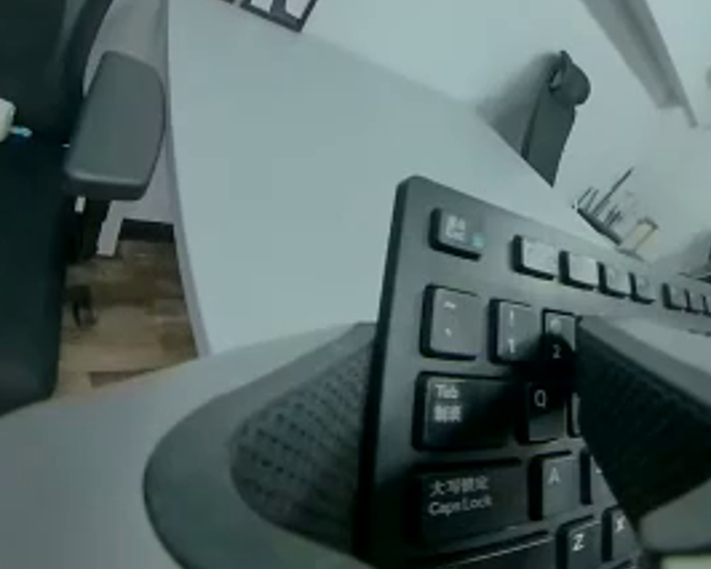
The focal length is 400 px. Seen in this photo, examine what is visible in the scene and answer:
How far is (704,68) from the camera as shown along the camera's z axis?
4.367 ft

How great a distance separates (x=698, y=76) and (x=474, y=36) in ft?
5.17

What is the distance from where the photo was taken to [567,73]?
94.8cm

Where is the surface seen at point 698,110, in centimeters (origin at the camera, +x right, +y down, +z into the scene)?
(209.6, -95.3, 172.6)

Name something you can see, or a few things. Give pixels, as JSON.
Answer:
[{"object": "keyboard", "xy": [503, 490]}]

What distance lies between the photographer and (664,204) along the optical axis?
2.30 metres

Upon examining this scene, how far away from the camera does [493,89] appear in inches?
40.50

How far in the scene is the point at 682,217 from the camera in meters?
2.21

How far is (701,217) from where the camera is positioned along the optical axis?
2.12m

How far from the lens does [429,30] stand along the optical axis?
2.573 ft

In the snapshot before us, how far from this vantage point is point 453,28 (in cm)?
80.3

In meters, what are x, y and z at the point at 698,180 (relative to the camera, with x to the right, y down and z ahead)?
(2.368, -0.578, 2.099)
